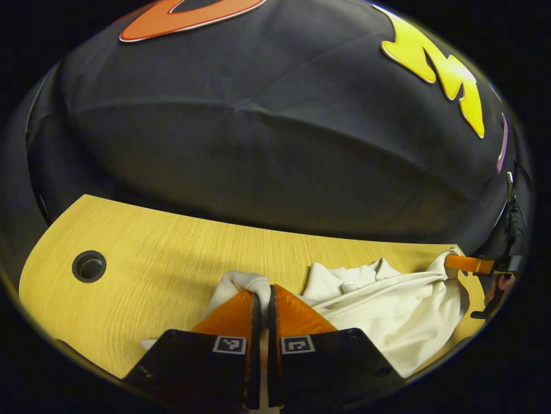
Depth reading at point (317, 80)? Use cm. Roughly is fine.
Close to 15 centimetres.
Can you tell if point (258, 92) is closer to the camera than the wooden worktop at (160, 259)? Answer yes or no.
yes
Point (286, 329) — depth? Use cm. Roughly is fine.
The camera is 8 centimetres from point (286, 329).
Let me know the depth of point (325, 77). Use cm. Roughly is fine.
15 centimetres from the camera.
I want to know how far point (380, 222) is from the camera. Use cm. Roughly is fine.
Depth: 30 centimetres.
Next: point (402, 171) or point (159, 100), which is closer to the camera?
Point (159, 100) is closer to the camera.
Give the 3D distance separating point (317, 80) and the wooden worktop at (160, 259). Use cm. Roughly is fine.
It's about 30 centimetres.
